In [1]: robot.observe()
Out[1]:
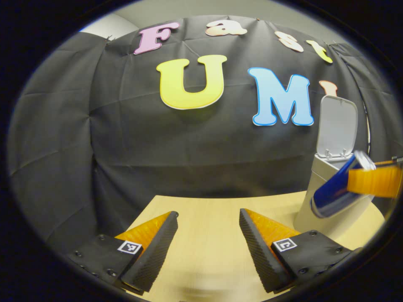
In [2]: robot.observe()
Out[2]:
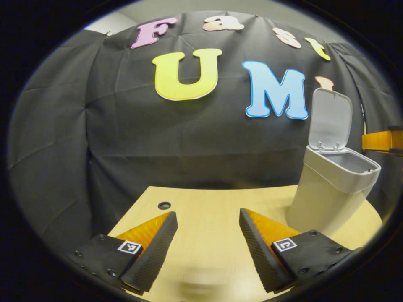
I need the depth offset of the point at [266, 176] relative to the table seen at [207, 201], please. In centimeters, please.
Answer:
10.8
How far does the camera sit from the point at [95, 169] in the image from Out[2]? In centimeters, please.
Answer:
69.6
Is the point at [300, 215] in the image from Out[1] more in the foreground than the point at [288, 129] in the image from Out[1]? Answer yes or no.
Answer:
yes
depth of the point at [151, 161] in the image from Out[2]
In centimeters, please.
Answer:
65.9
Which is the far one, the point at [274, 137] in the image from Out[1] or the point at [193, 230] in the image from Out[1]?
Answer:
point at [274, 137] in the image from Out[1]
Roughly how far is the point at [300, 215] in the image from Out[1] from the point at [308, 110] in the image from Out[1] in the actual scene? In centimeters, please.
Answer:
59.8
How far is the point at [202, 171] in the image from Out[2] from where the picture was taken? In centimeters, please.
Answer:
65.0
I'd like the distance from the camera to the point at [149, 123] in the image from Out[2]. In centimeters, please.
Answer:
60.7
